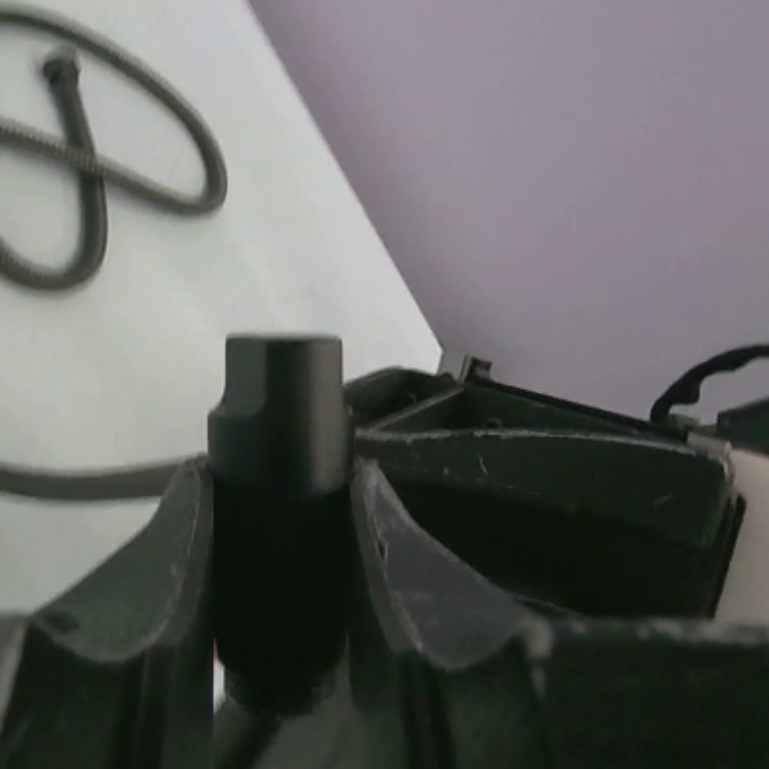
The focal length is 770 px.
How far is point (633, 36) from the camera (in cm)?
69.4
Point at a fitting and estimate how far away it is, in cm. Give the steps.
Position in the image: (281, 412)
Edge pixels: (280, 337), (280, 716)
Size in the image = 716 - 337 = 379 px
True size ~ 6.3 cm
Depth = focal length * true size / size in the image = 770 * 6.3 / 379 = 12.8 cm
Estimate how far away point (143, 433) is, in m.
0.464
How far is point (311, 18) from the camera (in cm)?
82.5
